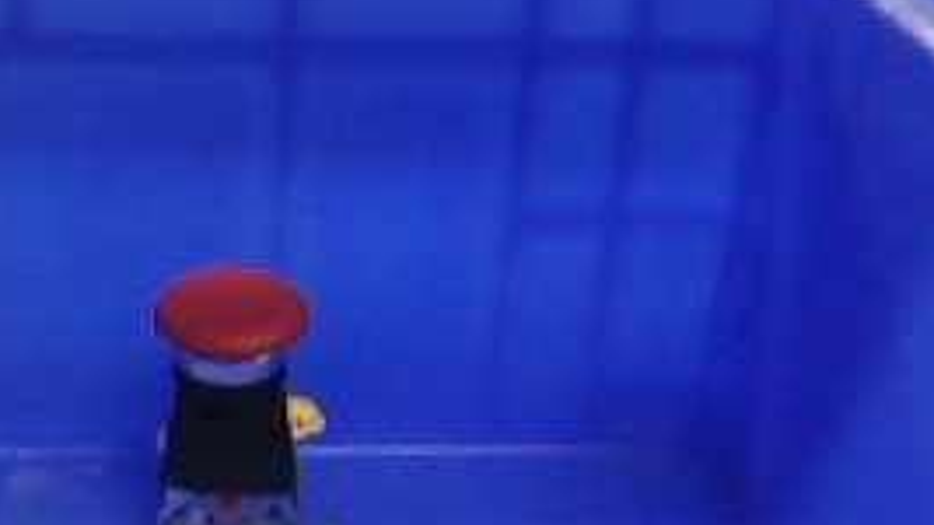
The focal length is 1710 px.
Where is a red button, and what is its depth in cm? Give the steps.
Position in the image: (232, 313)
Edge pixels: (155, 315), (306, 315)
Span in the image = 306 − 155 = 151 px
Real span ≈ 3.6 cm
Depth = focal length × real span ÷ span in the image = 1710 × 3.6 ÷ 151 = 40.8 cm
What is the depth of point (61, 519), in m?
0.451
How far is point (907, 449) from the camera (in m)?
0.369
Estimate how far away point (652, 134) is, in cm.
44.7
